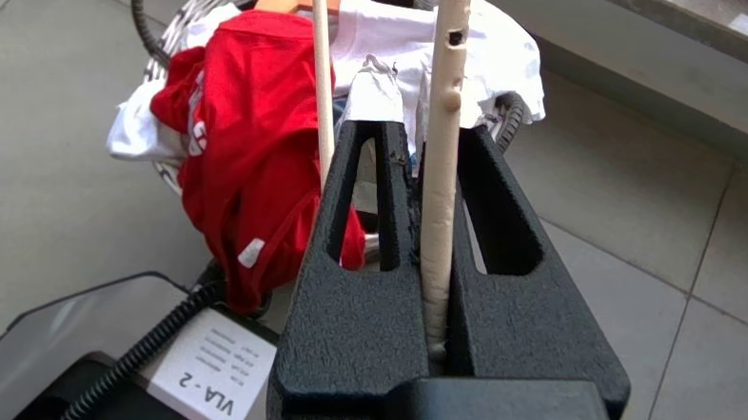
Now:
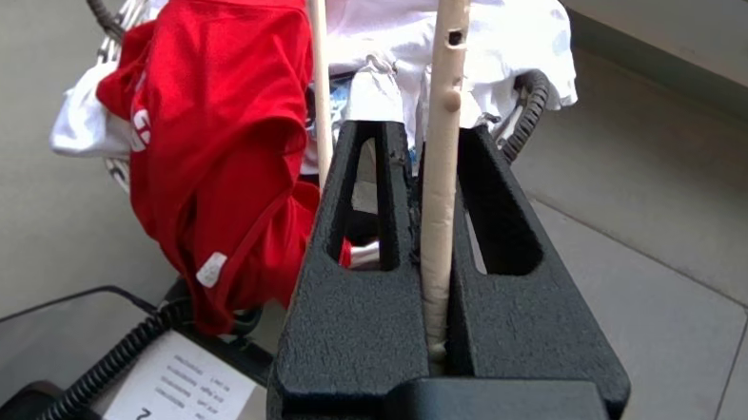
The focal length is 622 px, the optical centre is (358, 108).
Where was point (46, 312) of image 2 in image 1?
[97, 294]
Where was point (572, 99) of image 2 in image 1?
[541, 115]
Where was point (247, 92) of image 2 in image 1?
[285, 108]
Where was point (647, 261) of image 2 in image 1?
[603, 254]
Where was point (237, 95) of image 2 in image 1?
[277, 110]
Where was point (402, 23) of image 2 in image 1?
[402, 51]
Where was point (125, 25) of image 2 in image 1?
[166, 48]
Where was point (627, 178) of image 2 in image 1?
[587, 182]
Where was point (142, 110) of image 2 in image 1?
[200, 122]
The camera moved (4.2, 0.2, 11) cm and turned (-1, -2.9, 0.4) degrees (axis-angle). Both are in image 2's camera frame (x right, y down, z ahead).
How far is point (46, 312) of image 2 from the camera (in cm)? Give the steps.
In image 1: (97, 294)
Lens distortion: small
Corrected for the turn = (97, 294) rotated by (1, 2.9, -0.4) degrees = (136, 280)
Disparity in x = 136 - 46 = 90 px
Pixels from centre = 136 - 358 = -222 px
Depth = (focal length · move right - pixels from centre · move ahead) / disparity = (622 · 4.2 - (-222) · 11) / 90 = (2612.4 - (-2442)) / 90 = 5054.4 / 90 = 56.2 cm
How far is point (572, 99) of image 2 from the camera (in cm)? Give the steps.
In image 1: (541, 115)
Lens distortion: small
Corrected for the turn = (541, 115) rotated by (1, 2.9, -0.4) degrees = (576, 103)
Disparity in x = 576 - 572 = 4 px, too small to triangulate
Estimated depth ≈ 51.1 cm
